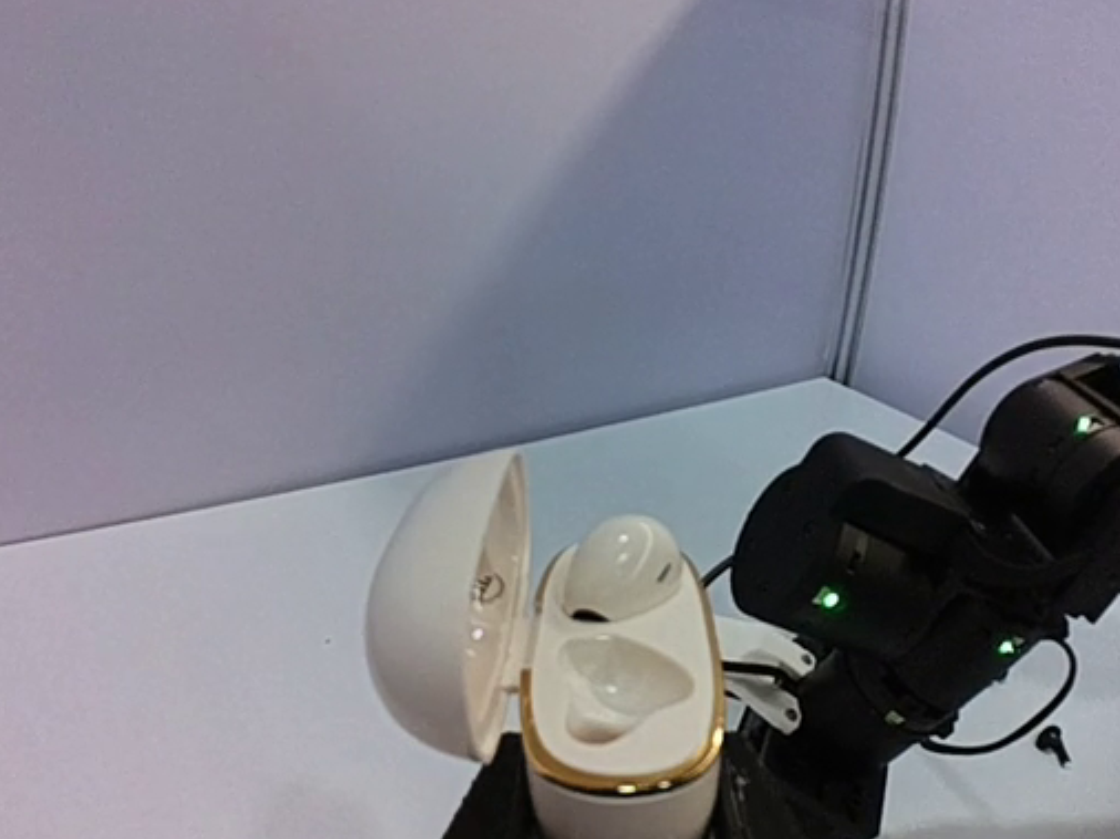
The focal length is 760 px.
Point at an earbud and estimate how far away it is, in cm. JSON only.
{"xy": [623, 570], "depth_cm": 9.3}
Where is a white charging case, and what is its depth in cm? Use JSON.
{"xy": [623, 698], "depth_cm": 7.9}
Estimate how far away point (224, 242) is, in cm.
52.3
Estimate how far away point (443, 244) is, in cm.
64.2
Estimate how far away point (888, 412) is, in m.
0.938
